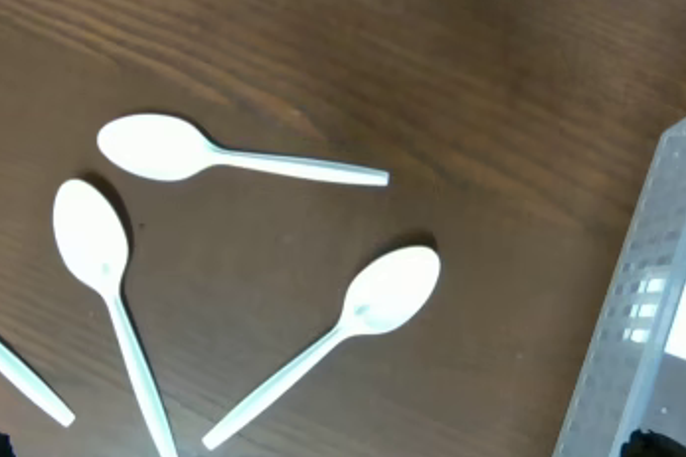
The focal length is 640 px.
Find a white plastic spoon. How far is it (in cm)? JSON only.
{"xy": [155, 143], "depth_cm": 37.3}
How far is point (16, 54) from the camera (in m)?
0.39
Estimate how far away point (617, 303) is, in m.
0.36
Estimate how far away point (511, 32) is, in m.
0.39
